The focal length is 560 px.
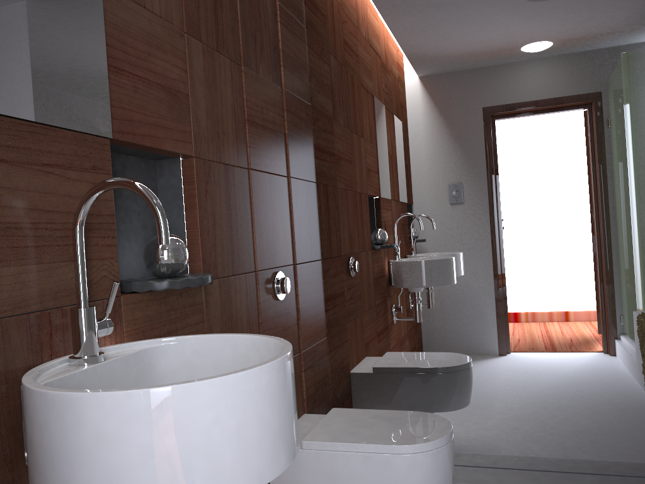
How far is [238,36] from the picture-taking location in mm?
1715

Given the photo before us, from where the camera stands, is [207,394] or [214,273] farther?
[214,273]

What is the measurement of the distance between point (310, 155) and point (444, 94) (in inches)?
22.3

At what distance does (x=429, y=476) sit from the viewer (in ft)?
5.26

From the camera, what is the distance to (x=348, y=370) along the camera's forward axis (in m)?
2.28

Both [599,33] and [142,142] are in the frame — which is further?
[599,33]

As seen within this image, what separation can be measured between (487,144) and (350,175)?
541 millimetres

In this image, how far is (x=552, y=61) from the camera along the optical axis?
2.01m

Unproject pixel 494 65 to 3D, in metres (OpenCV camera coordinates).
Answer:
(0.64, -0.65, 2.07)

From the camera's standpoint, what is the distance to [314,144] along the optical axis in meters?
2.31

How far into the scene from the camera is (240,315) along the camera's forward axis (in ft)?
5.29

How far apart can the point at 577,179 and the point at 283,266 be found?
109 centimetres

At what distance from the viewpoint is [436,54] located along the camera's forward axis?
2.14 m

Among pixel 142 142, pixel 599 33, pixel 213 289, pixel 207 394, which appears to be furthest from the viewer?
pixel 599 33

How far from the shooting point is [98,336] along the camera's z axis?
97 centimetres

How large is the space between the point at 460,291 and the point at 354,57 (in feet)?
3.34

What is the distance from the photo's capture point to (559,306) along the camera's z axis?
79.6 inches

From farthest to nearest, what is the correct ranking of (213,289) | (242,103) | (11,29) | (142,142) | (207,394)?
(242,103), (213,289), (142,142), (11,29), (207,394)

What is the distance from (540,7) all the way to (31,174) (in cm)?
182

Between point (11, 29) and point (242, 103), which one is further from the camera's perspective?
point (242, 103)

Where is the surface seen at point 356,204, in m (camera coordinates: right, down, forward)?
(0.14, -0.15, 2.25)

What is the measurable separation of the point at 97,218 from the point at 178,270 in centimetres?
23

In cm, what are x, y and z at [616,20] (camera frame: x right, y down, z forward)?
(102, -77, 194)
